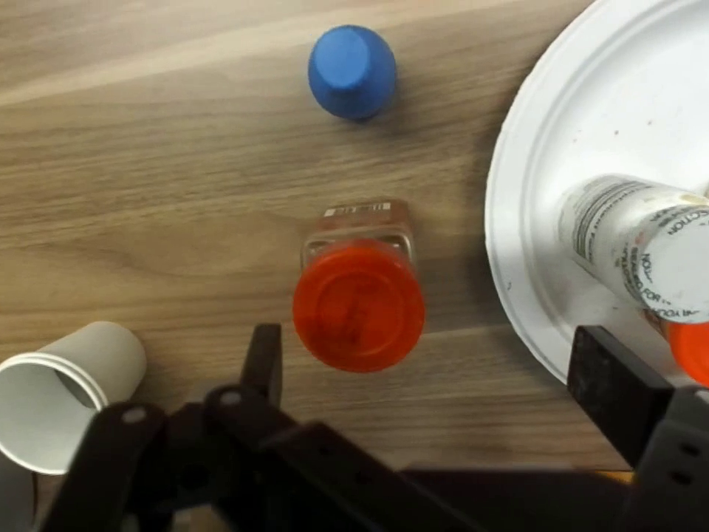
Please report the distance between the lens and the spot at (x=595, y=63). (Unit: millimetres) Return JSON. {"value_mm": 237}
Please report the distance between the lens and the spot at (x=693, y=153). (Unit: millimetres) Return JSON. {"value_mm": 256}
Please report the distance between the lens and the spot at (x=518, y=499). (Unit: millimetres) Return JSON. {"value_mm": 90}
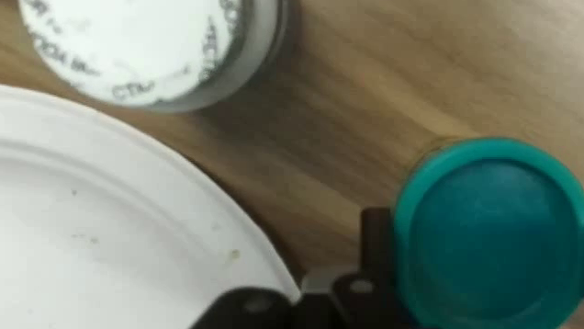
Please report the distance between the lens and the spot at (x=331, y=153). (Unit: millimetres) Return JSON. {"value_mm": 211}
Please report the distance between the lens and the spot at (x=549, y=20). (Unit: millimetres) Return JSON. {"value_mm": 196}
Please report the distance between the lens and the spot at (x=433, y=86). (Unit: millimetres) Return JSON. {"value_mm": 203}
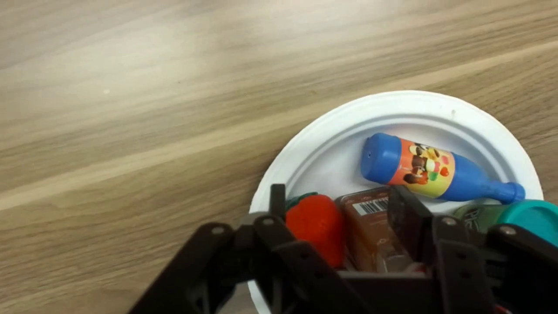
Please report the distance between the lens and the spot at (x=266, y=108). (Unit: millimetres) Return JSON. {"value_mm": 221}
Please report the distance between the lens and the spot at (x=94, y=84). (Unit: millimetres) Return JSON. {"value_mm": 210}
Please report the distance between the lens and the spot at (x=311, y=212). (Unit: millimetres) Return JSON. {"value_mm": 202}
